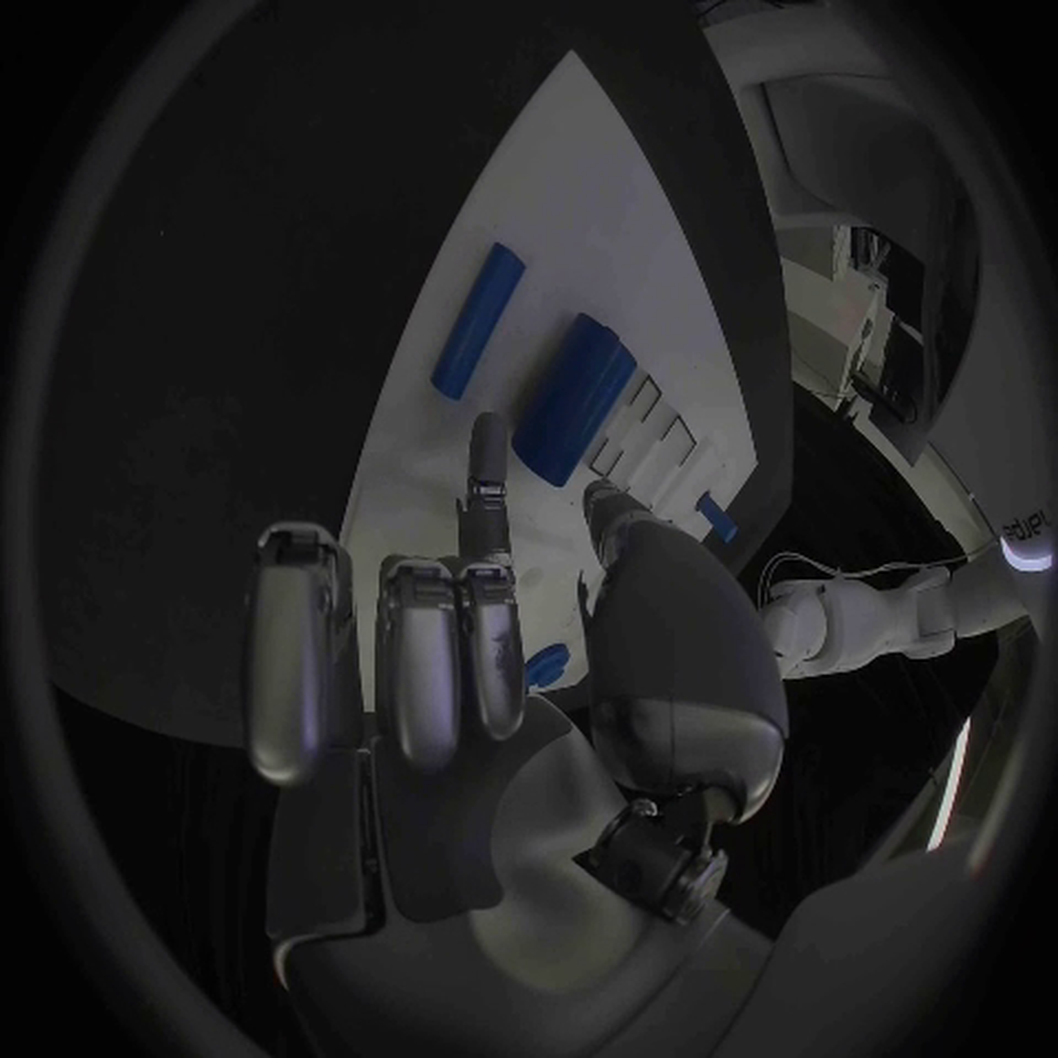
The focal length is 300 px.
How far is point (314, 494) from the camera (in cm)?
11.9
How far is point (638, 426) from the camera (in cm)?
16.5
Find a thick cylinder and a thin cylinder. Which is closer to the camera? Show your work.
Thick cylinder: pixel (569, 395), depth ≈ 11.9 cm
Thin cylinder: pixel (477, 320), depth ≈ 9.7 cm
Compare the depths: 9.7 < 11.9
Closer: thin cylinder
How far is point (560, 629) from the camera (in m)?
0.297
